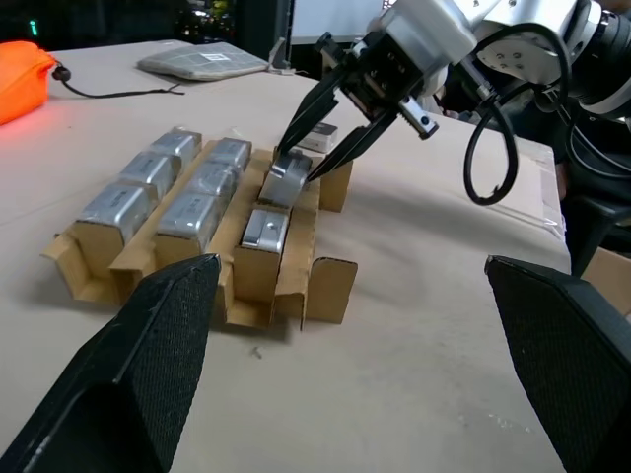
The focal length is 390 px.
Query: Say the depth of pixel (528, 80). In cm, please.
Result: 28.4 cm
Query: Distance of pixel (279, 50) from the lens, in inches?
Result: 29.1 in
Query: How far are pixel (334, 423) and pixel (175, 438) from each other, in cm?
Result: 13.2 cm
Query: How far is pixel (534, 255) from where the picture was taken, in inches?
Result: 13.6 in
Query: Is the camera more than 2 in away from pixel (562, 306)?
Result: Yes
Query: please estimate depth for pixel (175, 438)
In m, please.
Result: 0.072 m
